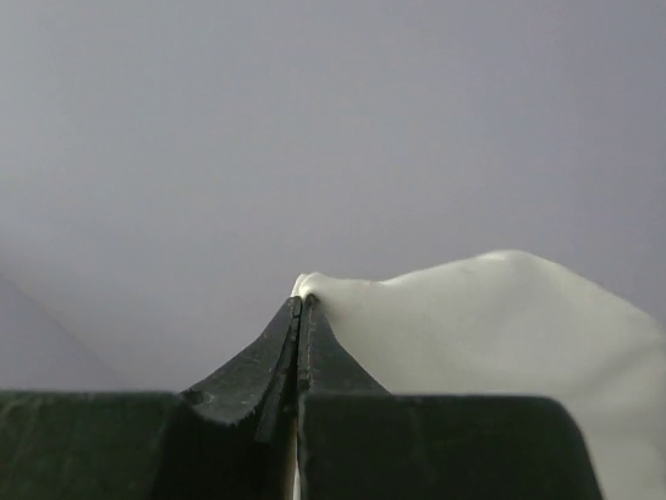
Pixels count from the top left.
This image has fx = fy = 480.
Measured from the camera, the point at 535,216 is 38.7cm away.
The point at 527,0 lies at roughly 29.7cm from the camera.
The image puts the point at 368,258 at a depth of 47.4cm.
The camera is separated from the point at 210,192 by 48.7cm.
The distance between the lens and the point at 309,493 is 3.0cm.
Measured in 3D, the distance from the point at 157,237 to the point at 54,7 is 25.3cm.
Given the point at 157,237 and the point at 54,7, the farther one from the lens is the point at 157,237.
